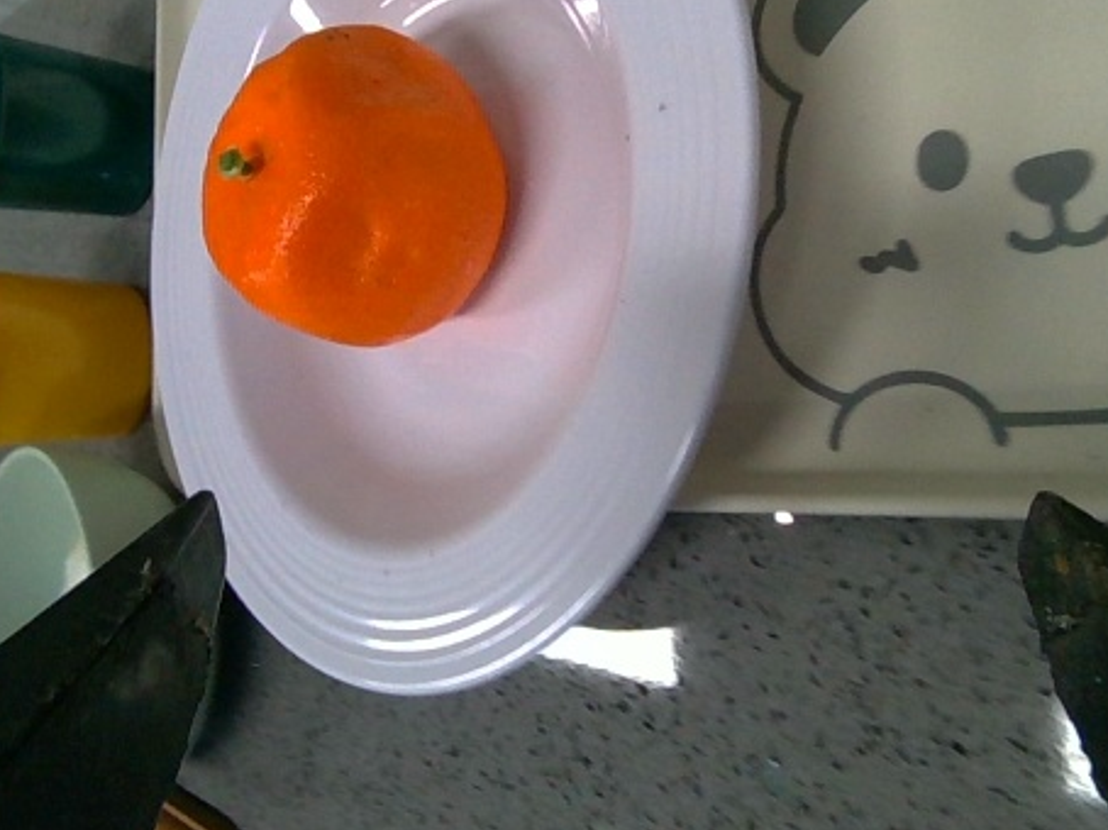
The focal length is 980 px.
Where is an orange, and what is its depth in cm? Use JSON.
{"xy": [355, 167], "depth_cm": 20.4}
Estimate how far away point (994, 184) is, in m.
0.16
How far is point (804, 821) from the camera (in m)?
0.18
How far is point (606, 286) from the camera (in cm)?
21.7
